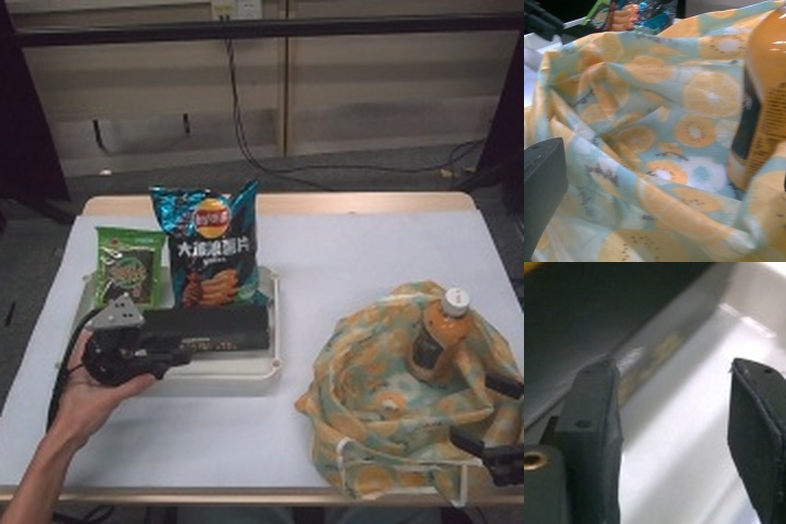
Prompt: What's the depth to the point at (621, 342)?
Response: Around 13.9 centimeters.

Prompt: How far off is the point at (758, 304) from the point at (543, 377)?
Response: Around 14.1 centimeters.

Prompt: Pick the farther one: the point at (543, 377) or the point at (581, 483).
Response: The point at (543, 377).

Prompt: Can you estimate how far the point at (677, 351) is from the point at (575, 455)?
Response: Around 14.5 centimeters.

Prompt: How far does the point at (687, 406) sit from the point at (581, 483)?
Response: Around 12.4 centimeters.

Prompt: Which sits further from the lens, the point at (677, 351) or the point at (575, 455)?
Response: The point at (677, 351).

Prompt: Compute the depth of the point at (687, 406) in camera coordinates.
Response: Around 19.6 centimeters.

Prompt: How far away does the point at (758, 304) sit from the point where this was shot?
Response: Around 22.4 centimeters.

